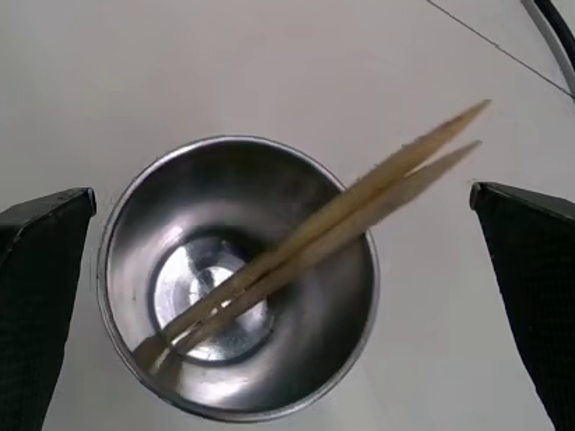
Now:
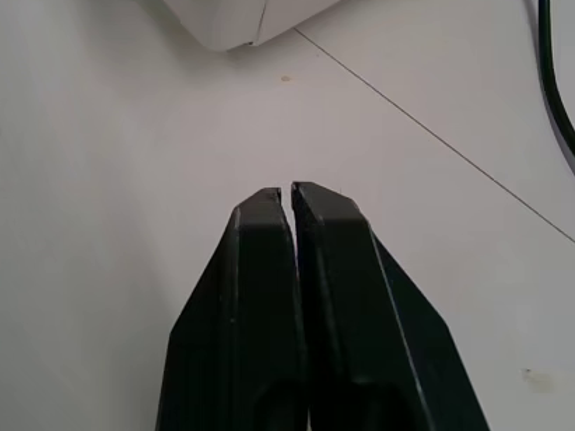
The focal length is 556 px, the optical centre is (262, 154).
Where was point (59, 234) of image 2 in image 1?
[11, 75]
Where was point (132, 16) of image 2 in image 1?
out of view
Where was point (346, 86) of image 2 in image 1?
out of view
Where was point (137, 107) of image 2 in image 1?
out of view
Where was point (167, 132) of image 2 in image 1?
out of view
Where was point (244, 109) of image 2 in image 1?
out of view
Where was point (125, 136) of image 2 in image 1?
out of view
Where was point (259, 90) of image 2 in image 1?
out of view
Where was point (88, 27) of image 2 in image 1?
out of view
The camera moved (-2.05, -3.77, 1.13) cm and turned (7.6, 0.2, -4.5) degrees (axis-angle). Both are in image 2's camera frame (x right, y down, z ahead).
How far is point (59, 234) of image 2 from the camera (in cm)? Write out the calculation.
In image 1: (11, 75)
Lens distortion: small
Without the rotation = (11, 75) rotated by (-7.6, -0.2, 4.5) degrees = (16, 130)
Disparity in y = 130 - 234 = -104 px
Pixels from centre = 130 - 154 = -24 px
Depth = (focal length * move down - pixels from centre * move ahead) / disparity = (556 * (-3.77) - (-24) * 1.13) / (-104) = (-2096.12 - (-27.12)) / (-104) = -2069 / (-104) = 19.9 cm
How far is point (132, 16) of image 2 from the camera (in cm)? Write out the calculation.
In image 1: out of view, so can't triangulate
Depth by eye ≈ 24.2 cm
